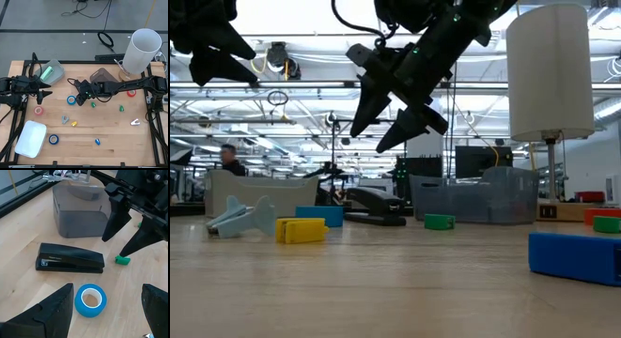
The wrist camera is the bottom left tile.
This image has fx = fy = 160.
teleop check: sideways distance from claw to the black stapler at (70, 262)?
A: right by 56 millimeters
B: left by 56 millimeters
B
Along the gripper's pointing direction, would the black stapler at (70, 262) lie beyond a 400 millimeters advance?
A: Yes
B: No
B
